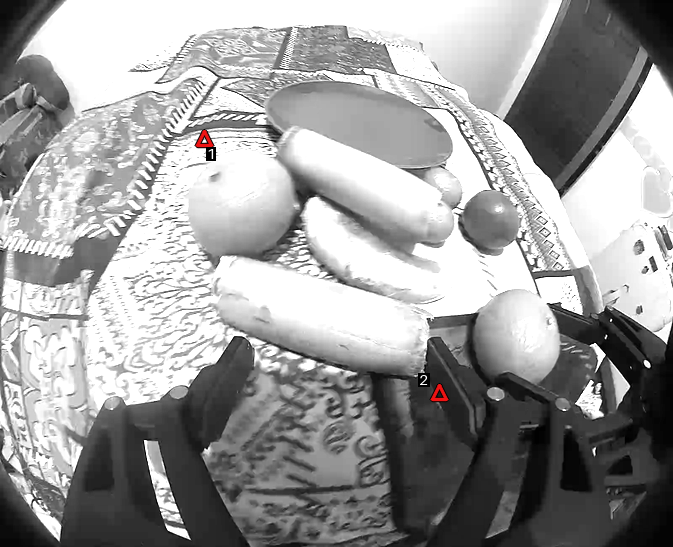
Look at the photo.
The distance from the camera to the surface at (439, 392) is 3.6 inches.
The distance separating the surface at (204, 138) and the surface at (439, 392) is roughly 10.3 inches.
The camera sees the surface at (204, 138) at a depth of 7.7 inches.
